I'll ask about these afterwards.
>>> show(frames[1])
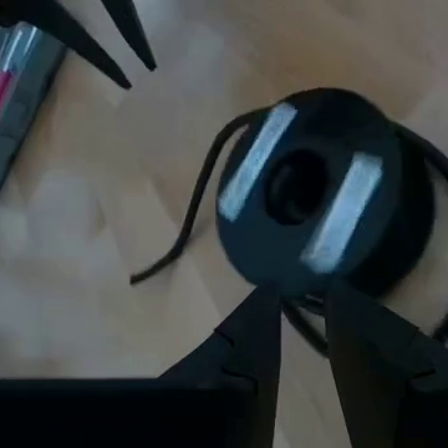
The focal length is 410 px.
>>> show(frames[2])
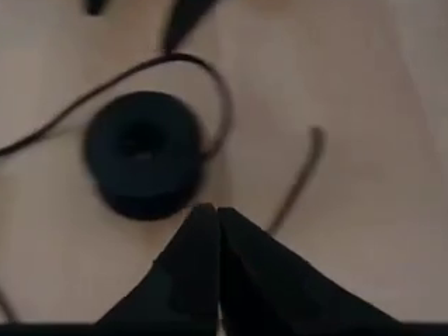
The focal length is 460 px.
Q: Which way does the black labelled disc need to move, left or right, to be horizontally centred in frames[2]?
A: Right.
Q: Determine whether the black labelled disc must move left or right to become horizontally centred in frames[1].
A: Left.
